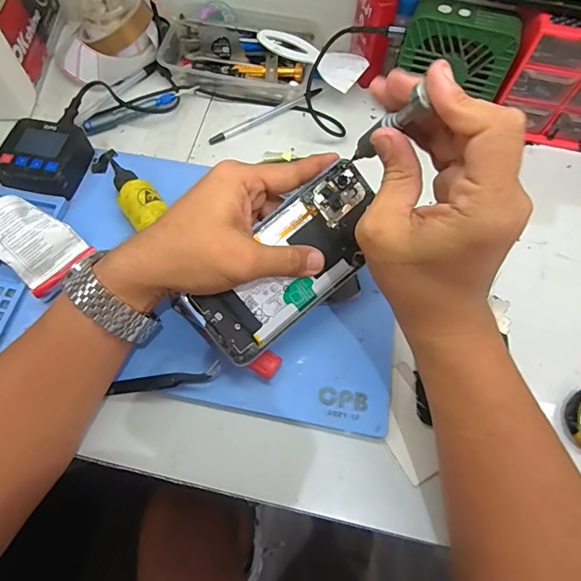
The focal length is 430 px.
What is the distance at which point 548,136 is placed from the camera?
45.8cm

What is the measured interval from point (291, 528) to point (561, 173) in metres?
0.901

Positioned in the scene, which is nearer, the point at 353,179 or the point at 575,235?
the point at 353,179

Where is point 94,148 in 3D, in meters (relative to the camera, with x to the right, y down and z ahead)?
(-0.202, -0.146, 0.425)

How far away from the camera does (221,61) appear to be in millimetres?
479

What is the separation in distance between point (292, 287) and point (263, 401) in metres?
0.091

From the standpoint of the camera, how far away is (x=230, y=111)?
46.6cm

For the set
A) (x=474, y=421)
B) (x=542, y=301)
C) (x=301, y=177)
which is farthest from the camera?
(x=542, y=301)

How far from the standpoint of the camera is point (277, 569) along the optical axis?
3.216 feet

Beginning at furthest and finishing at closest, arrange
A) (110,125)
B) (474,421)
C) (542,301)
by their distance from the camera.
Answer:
1. (110,125)
2. (542,301)
3. (474,421)

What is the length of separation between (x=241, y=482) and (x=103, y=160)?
32.7 centimetres

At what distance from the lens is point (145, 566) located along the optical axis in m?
0.489

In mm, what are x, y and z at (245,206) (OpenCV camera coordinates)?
(-31, -56, 284)

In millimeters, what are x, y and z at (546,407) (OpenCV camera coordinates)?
(198, 89, 351)

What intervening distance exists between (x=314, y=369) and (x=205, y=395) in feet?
0.286

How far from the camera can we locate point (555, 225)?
1.380 feet

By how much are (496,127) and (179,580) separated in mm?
521

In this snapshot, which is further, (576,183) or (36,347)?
(576,183)

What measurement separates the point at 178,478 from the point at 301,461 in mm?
91

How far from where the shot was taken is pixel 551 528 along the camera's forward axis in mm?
244

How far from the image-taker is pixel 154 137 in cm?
44.6

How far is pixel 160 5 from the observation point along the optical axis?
46.6cm
